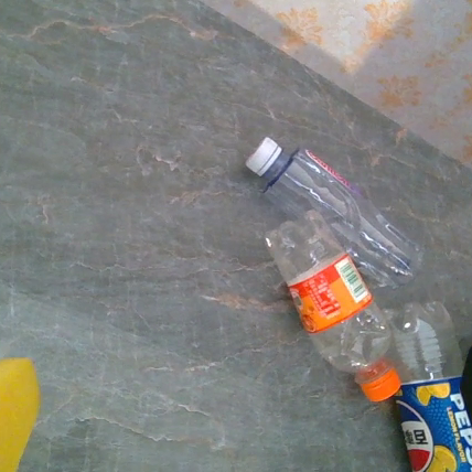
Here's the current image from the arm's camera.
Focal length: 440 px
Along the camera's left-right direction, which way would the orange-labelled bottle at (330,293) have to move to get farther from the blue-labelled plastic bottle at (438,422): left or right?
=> left
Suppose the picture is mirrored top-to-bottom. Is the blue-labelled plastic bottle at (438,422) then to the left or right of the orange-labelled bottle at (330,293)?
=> right
